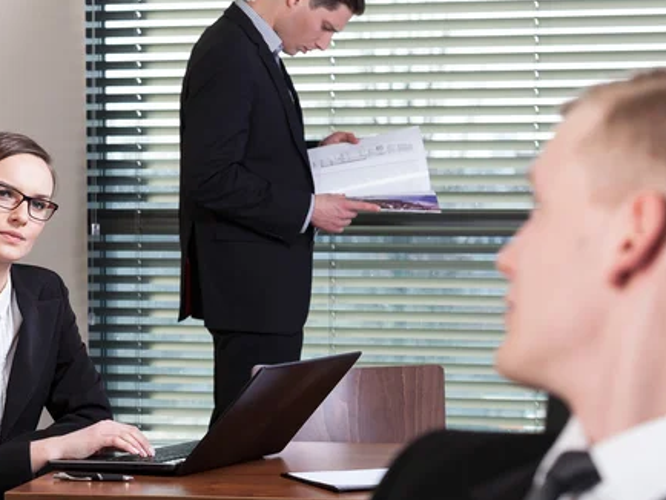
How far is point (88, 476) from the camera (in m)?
2.146
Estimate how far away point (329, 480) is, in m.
2.104
